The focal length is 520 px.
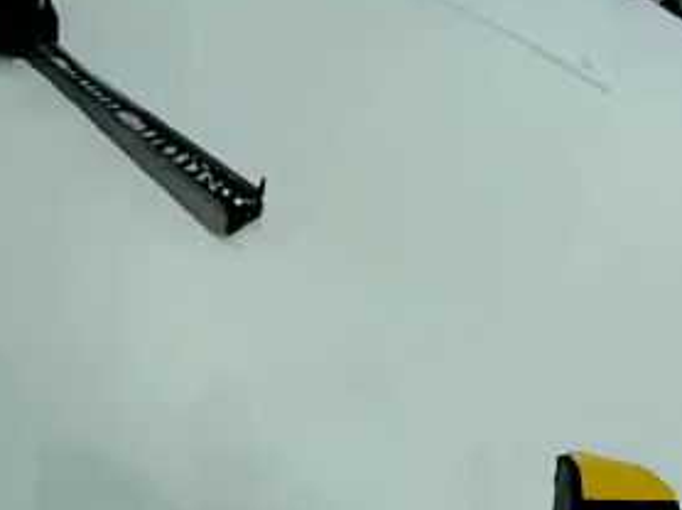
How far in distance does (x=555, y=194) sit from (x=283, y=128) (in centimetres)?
17.8

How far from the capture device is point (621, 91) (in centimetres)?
42.9

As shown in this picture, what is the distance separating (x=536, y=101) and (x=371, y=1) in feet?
0.579

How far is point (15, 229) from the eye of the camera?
221 millimetres

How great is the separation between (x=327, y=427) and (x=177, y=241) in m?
0.112

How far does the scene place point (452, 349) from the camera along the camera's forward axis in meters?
0.233

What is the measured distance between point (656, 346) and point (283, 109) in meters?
0.268

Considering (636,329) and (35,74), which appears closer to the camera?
(636,329)

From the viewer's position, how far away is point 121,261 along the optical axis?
22.6 cm

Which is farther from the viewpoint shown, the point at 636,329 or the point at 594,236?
the point at 594,236

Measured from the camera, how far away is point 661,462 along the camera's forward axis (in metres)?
0.213

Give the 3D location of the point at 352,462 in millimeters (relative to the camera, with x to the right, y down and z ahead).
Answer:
(6, 81, 193)

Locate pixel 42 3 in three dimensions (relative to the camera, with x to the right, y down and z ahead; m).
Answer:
(-0.224, -0.192, 0.316)

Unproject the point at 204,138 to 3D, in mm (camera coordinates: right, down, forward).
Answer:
(-78, -67, 285)

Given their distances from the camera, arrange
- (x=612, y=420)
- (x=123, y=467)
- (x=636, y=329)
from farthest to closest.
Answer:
1. (x=636, y=329)
2. (x=612, y=420)
3. (x=123, y=467)

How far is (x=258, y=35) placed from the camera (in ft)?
1.196

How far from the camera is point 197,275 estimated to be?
0.755 feet

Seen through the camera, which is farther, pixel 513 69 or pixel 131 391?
pixel 513 69

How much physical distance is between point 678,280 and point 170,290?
30.7 centimetres

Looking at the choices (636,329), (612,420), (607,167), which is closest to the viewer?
(612,420)

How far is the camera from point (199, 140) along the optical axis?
0.930 ft

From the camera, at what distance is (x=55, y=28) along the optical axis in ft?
1.082

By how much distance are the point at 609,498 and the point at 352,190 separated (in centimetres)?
21.6
